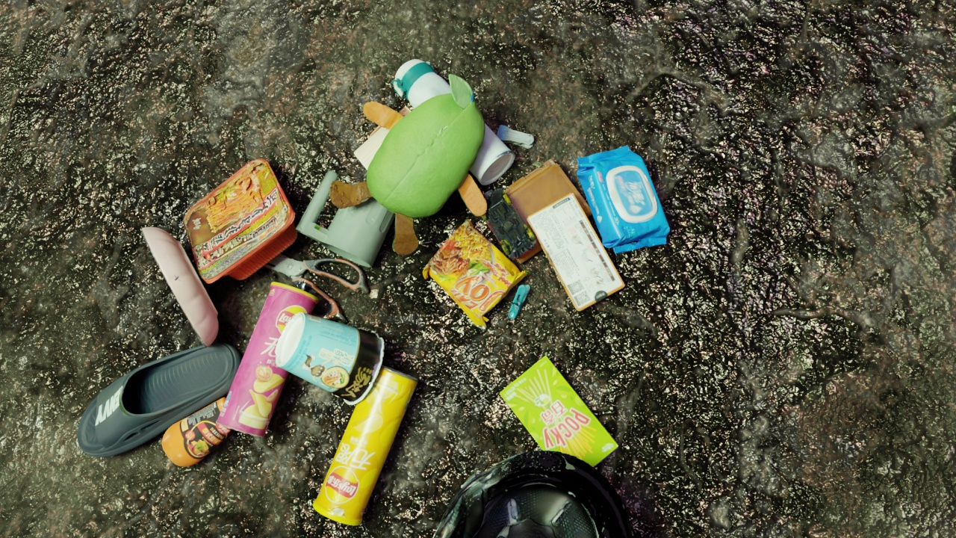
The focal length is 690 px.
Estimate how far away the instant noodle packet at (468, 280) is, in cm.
99.6
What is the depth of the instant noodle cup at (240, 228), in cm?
103.2
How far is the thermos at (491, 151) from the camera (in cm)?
103.9
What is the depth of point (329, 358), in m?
0.89
